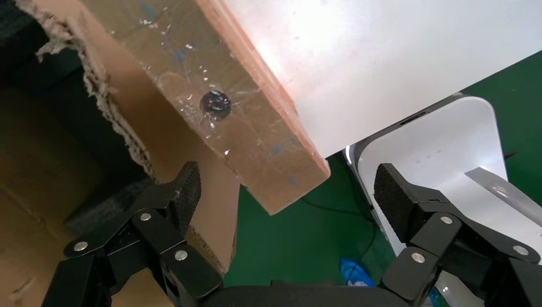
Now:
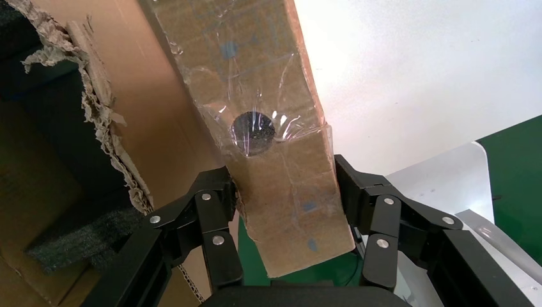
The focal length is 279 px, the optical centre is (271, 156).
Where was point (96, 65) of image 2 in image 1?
[91, 50]
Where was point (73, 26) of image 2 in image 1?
[70, 20]
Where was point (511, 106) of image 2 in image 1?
[491, 54]
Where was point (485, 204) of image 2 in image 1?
[496, 161]
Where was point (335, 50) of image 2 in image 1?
[309, 19]
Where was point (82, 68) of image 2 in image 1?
[80, 53]
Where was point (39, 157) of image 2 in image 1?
[65, 146]
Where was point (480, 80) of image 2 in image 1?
[456, 32]
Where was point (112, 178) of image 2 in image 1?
[128, 160]
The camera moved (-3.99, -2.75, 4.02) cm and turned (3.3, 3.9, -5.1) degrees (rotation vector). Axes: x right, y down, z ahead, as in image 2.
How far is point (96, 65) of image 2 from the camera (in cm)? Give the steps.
Same point in image 1: (91, 50)
Lens distortion: small
Corrected for the turn = (91, 50) rotated by (-3.3, -3.9, 5.1) degrees = (77, 47)
Parallax in x = 77 - 96 = -19 px
Pixels from centre = 77 - 271 = -194 px
Depth = (focal length * move right - pixels from centre * move ahead) / parallax = (279 * (-3.99) - (-194) * 4.02) / (-19) = (-1113.21 - (-779.88)) / (-19) = -333.33 / (-19) = 17.5 cm
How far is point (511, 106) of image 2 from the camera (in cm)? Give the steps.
Same point in image 1: (491, 54)
Lens distortion: small
Corrected for the turn = (491, 54) rotated by (-3.3, -3.9, 5.1) degrees = (465, 94)
Parallax in x = 465 - 511 = -46 px
Pixels from centre = 465 - 271 = 194 px
Depth = (focal length * move right - pixels from centre * move ahead) / parallax = (279 * (-3.99) - 194 * 4.02) / (-46) = (-1113.21 - 779.88) / (-46) = -1893.09 / (-46) = 41.2 cm
